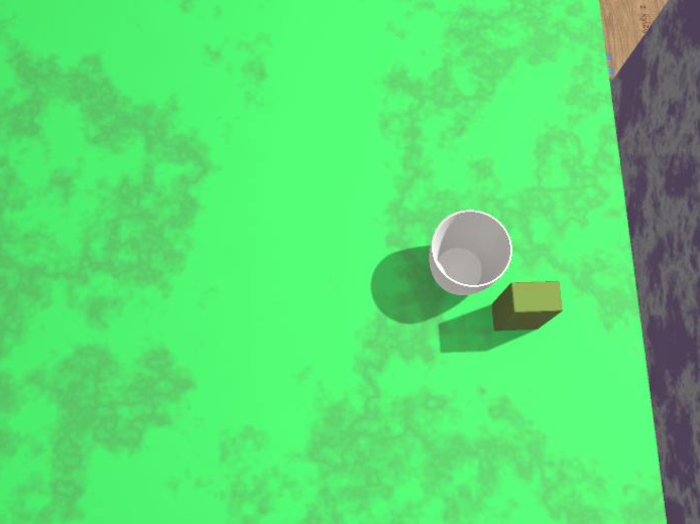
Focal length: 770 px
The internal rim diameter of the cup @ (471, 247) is 70 mm.
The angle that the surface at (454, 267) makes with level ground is 0°.
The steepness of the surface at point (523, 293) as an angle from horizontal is 0°.
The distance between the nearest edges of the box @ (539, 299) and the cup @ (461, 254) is 10 mm.
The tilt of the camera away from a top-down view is 16°.
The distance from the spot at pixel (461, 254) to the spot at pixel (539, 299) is 120 mm.
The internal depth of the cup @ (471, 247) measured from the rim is 77 mm.
